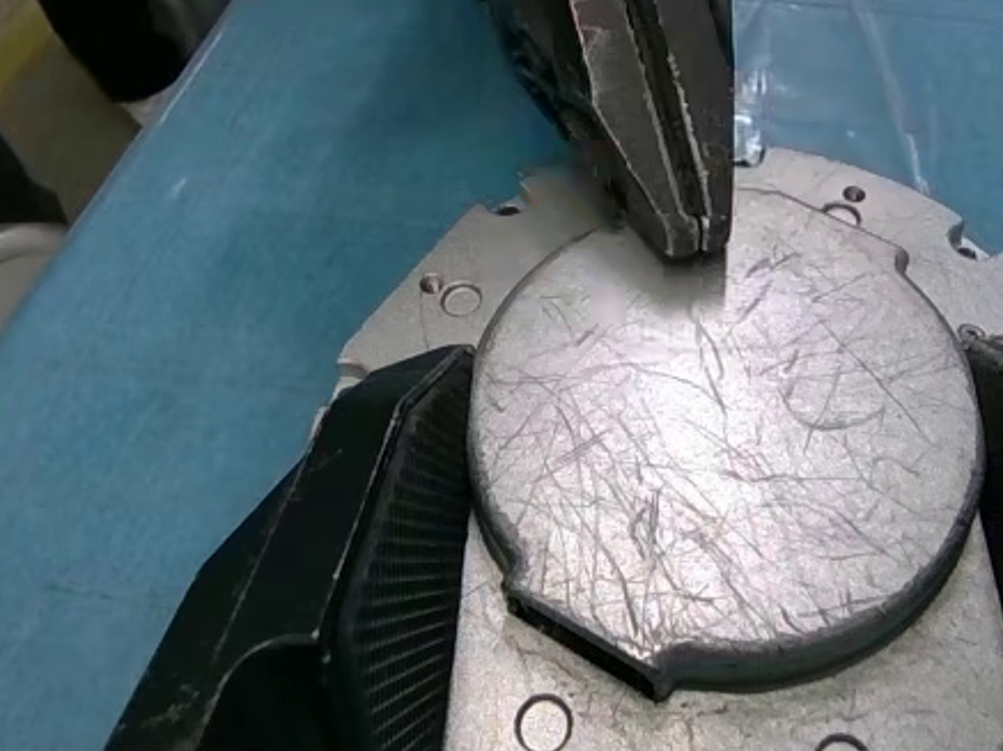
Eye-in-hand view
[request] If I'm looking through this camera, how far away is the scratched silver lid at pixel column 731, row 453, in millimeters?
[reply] In this image, the depth of the scratched silver lid at pixel column 731, row 453 is roughly 87 mm.
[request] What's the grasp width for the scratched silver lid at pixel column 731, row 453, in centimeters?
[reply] The breadth of the scratched silver lid at pixel column 731, row 453 is about 5.0 cm.
